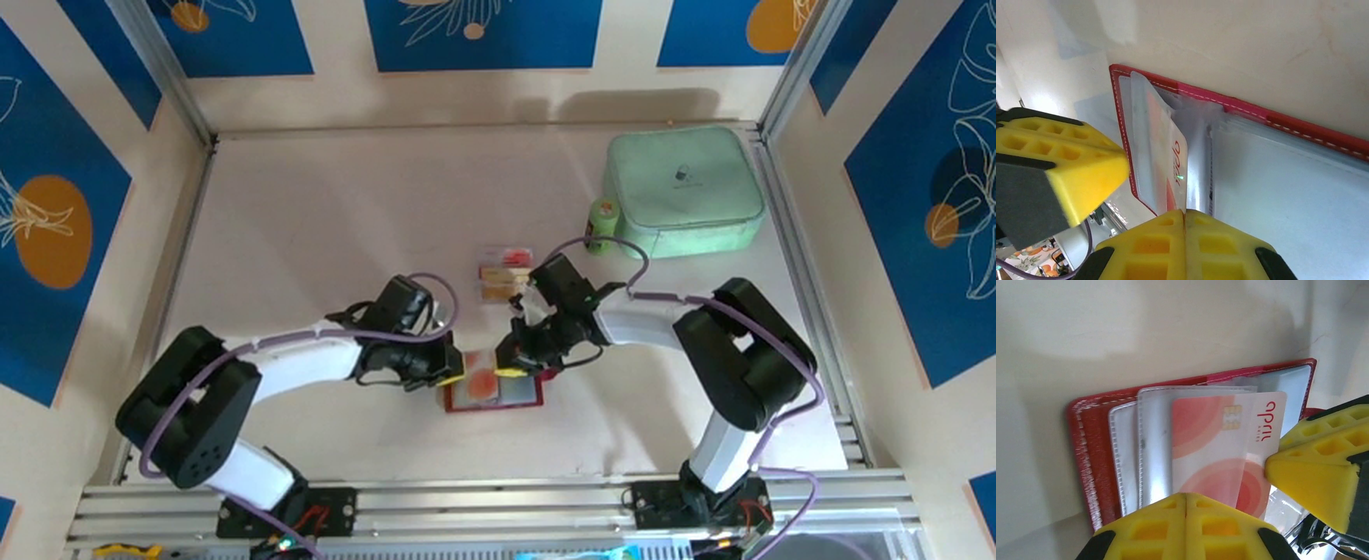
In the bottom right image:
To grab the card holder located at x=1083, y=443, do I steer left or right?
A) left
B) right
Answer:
A) left
